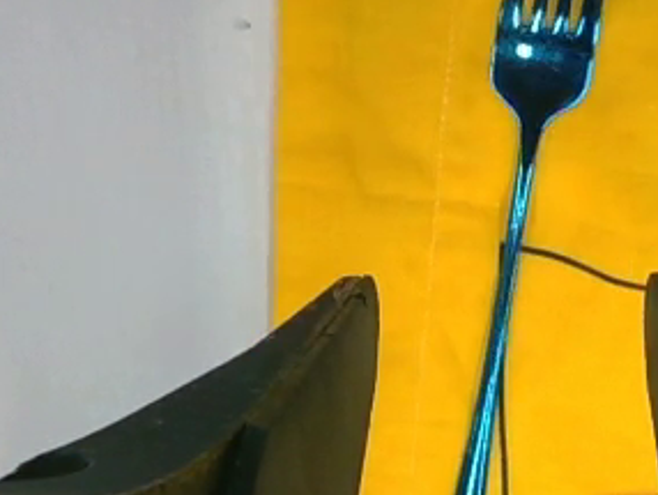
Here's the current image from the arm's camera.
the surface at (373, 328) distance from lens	0.150 m
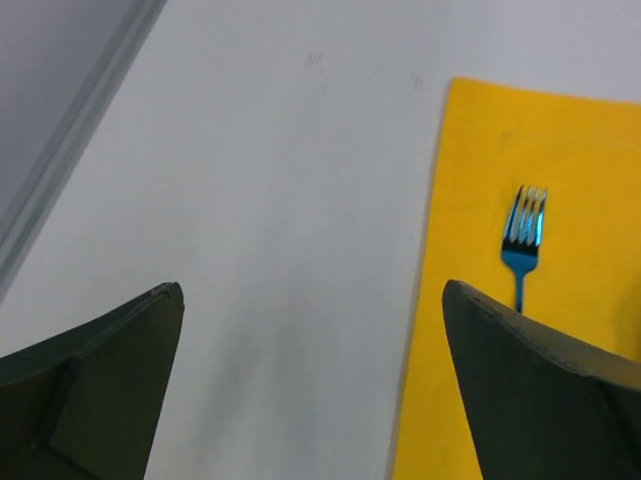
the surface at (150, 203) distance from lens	0.342 m
